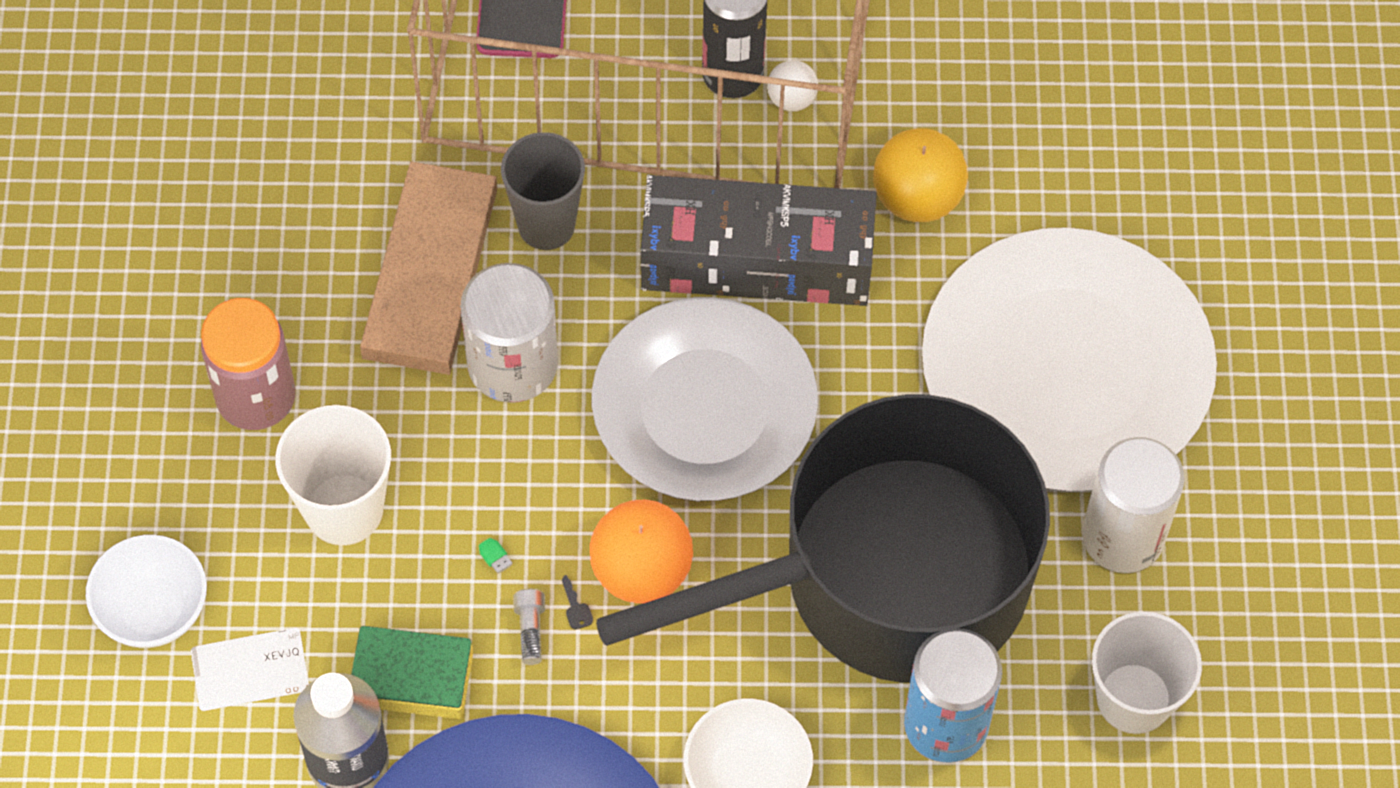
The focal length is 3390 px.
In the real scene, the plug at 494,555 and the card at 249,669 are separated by 0.2 m, point to point.
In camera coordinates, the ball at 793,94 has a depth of 2.9 m.
